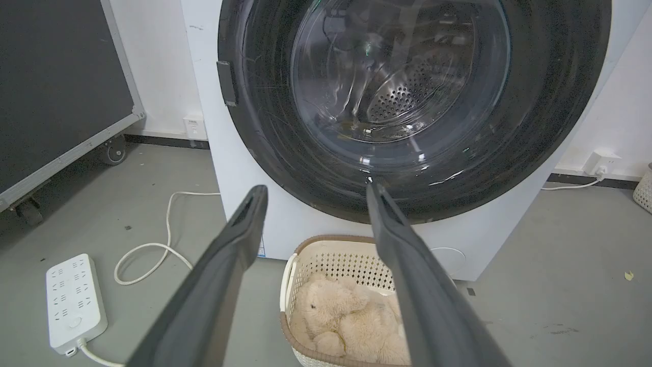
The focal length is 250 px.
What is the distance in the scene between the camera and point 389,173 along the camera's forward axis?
1.440ft

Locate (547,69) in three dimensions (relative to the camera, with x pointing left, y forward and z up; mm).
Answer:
(-281, 299, 137)

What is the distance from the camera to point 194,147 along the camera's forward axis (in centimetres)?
114.4

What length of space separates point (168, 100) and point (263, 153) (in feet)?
2.834

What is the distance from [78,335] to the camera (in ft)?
1.537

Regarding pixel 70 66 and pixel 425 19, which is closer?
pixel 425 19

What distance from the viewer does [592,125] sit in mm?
879

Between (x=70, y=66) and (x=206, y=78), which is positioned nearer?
(x=206, y=78)

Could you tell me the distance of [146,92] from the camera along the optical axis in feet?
3.301

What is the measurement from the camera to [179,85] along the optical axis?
3.205 feet

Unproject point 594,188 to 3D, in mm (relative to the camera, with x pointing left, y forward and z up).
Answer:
(-1139, 994, -44)

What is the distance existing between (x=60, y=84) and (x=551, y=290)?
1510 millimetres

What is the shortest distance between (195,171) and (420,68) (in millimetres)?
912

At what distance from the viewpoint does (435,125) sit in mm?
434

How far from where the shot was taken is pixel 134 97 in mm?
994

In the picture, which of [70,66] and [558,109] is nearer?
[558,109]

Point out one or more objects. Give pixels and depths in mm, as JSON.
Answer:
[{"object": "door", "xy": [284, 142], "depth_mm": 406}, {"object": "black wheeled case", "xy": [61, 92], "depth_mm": 716}]

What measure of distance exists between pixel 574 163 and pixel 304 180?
1195mm
